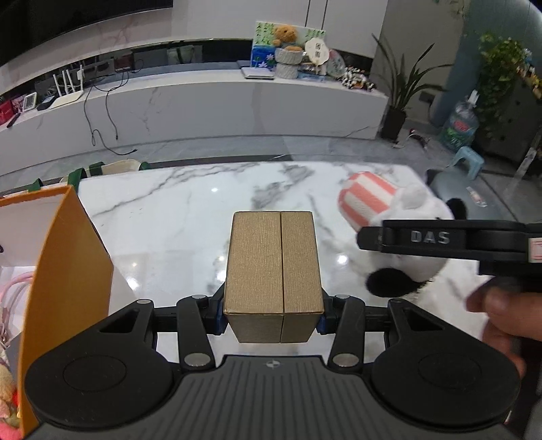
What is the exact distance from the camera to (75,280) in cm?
15.5

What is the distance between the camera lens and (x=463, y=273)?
0.297 m

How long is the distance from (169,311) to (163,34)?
56.34 inches

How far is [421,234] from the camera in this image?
115 millimetres

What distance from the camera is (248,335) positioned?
120mm

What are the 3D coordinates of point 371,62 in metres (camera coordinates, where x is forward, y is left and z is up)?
(1.277, -0.636, 1.052)

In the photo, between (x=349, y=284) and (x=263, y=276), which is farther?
(x=349, y=284)

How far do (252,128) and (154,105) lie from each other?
1.696 feet

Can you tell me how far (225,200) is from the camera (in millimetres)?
336

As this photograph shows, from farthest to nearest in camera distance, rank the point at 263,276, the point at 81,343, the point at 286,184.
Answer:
1. the point at 286,184
2. the point at 263,276
3. the point at 81,343

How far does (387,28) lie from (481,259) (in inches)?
66.99

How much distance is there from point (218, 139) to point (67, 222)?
45.84 inches

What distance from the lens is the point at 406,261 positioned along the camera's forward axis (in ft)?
0.540

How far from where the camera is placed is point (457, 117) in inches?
57.36

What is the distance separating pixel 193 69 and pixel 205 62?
0.078 m

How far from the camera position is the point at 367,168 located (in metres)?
0.436

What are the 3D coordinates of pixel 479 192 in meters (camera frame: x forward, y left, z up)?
(0.468, -0.514, 0.084)

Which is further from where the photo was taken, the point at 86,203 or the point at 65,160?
the point at 65,160

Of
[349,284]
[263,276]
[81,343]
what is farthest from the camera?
[349,284]

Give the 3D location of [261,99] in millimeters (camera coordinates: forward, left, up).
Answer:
(1130, 53, 623)

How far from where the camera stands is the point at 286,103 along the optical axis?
1.174 metres

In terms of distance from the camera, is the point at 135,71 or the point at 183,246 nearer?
the point at 183,246

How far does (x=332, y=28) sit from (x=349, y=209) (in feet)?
4.743
